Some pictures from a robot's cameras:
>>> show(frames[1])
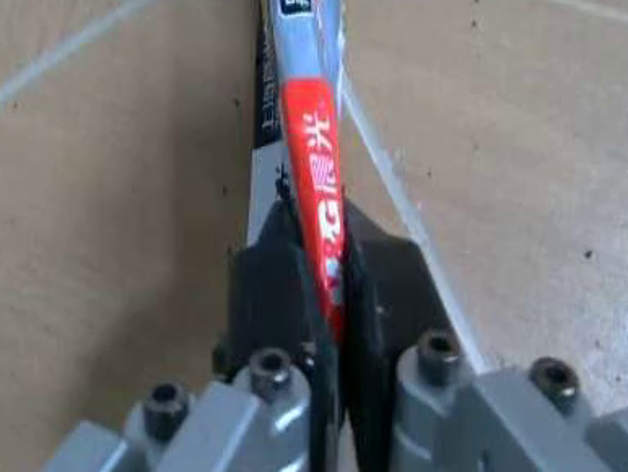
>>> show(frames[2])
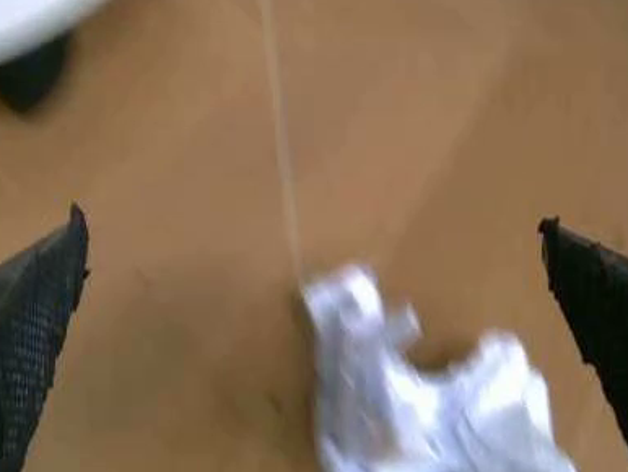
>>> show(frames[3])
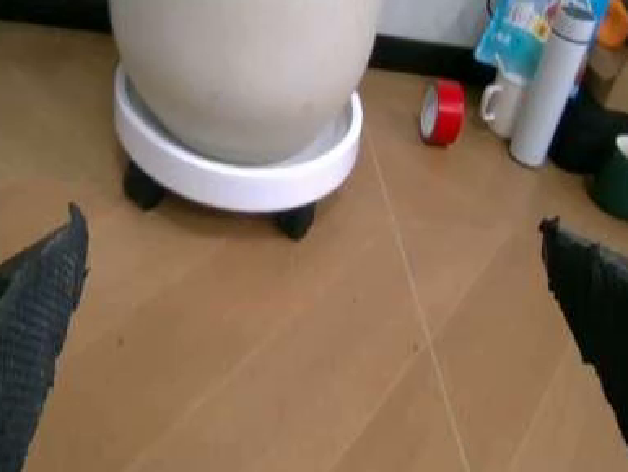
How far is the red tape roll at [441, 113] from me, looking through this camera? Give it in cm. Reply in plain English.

The distance between the lens and the red tape roll at [441, 113] is 99.3 cm.

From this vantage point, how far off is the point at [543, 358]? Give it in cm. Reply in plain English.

Measured from the camera, the point at [543, 358] is 73.6 cm away.

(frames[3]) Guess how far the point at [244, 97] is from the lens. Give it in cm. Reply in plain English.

The scene depth at the point at [244, 97] is 63.3 cm.

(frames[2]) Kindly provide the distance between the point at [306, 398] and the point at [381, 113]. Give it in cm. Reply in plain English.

A straight line from the point at [306, 398] to the point at [381, 113] would be 18.0 cm long.

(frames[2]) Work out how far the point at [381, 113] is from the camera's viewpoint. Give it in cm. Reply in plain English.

The point at [381, 113] has a depth from the camera of 40.3 cm.

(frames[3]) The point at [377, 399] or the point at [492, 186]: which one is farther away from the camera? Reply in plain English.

Of the two, the point at [377, 399] and the point at [492, 186], the farther is the point at [492, 186].

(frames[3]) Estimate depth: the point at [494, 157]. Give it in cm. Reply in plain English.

The camera sees the point at [494, 157] at a depth of 106.1 cm.

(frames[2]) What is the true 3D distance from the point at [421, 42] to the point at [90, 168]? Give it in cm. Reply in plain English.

As the crow flies, the point at [421, 42] to the point at [90, 168] is 27.4 cm.

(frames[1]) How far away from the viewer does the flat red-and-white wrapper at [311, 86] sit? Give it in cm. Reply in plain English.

Along the camera's viewing axis, the flat red-and-white wrapper at [311, 86] is 12.6 cm out.

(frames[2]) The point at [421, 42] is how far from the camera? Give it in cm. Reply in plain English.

The picture puts the point at [421, 42] at a depth of 44.4 cm.

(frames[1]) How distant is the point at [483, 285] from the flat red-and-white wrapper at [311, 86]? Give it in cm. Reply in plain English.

The direct distance between the flat red-and-white wrapper at [311, 86] and the point at [483, 285] works out to 5.8 cm.

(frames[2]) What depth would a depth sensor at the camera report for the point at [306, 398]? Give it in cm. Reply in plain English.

The scene depth at the point at [306, 398] is 30.3 cm.

